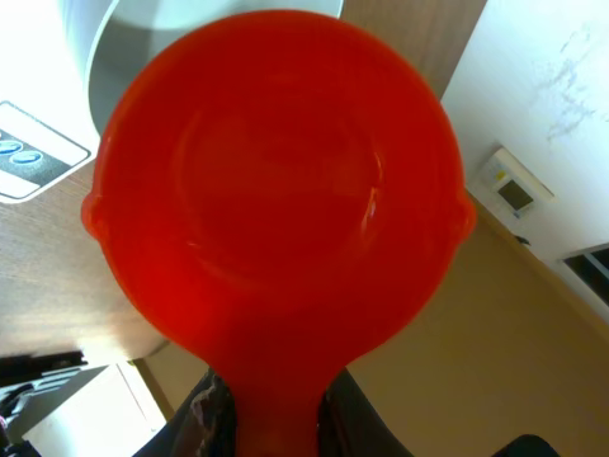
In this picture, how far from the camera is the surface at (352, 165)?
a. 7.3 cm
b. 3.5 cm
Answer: a
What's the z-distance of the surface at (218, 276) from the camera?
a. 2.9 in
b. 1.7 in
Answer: a
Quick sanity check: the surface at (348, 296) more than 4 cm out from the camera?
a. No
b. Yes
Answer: b
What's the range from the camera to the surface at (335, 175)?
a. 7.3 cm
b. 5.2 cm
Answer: a
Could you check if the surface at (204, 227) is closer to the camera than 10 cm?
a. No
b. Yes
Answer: b
